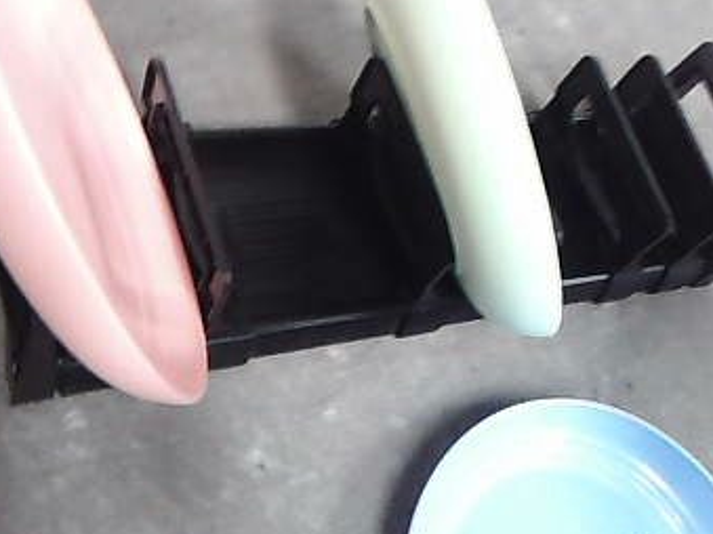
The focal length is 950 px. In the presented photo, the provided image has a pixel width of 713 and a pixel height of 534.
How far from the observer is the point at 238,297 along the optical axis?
447mm

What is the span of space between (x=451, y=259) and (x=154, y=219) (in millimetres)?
126

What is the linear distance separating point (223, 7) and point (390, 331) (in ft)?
0.665

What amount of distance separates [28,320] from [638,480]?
0.305 meters

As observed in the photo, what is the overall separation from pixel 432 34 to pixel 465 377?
0.202m

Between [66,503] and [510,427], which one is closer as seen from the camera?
[66,503]

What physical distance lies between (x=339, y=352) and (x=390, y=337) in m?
0.030

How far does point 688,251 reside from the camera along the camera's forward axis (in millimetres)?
510

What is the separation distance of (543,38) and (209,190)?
0.269 metres

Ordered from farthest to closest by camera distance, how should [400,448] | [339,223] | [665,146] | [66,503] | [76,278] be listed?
[665,146], [339,223], [400,448], [66,503], [76,278]

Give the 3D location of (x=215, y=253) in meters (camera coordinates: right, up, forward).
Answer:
(-0.055, 0.005, 0.376)

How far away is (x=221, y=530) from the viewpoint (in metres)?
0.396

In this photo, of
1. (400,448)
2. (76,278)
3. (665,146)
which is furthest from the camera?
(665,146)

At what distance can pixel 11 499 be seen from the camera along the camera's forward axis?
0.371 metres

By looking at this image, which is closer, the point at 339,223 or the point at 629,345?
the point at 339,223

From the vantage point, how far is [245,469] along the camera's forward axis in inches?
16.26

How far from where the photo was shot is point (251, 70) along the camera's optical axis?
1.707ft

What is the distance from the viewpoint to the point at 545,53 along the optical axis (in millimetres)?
619

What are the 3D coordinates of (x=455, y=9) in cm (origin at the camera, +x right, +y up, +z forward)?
(3.4, 8.7, 33.2)

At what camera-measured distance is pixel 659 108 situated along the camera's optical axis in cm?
52.6

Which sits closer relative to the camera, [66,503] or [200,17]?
[66,503]

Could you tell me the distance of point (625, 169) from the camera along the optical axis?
49.3 cm

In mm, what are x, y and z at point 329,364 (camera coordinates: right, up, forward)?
(-13, -47, 455)
